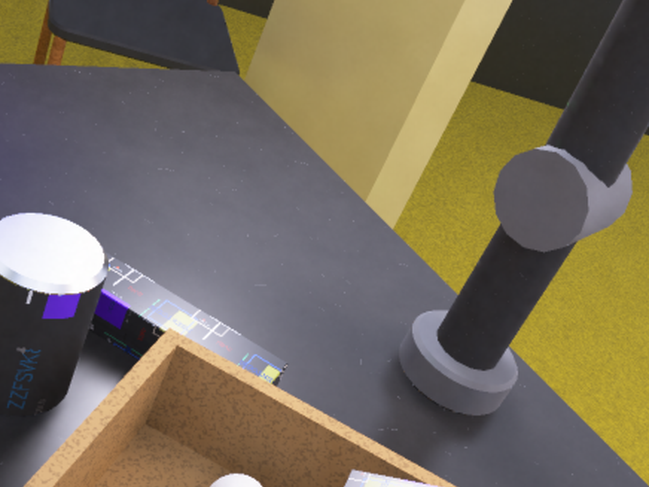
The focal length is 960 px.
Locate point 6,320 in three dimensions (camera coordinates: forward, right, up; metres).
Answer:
(0.555, -0.182, -0.045)

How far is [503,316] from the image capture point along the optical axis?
0.746 m

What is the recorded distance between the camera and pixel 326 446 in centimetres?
59.6

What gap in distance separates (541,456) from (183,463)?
0.311m

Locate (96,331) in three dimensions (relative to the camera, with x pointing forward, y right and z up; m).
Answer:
(0.690, -0.163, -0.063)

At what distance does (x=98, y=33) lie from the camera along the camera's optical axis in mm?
2152

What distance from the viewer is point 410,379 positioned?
78.4 cm

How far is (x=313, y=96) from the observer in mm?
2295

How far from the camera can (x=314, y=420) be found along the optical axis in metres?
0.591

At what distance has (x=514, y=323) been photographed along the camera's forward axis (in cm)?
75.3

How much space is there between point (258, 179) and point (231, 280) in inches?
7.16

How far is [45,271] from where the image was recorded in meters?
0.552

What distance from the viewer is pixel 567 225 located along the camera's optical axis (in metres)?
0.678

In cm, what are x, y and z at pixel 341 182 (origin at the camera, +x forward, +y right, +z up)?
(102.6, 1.8, 6.5)
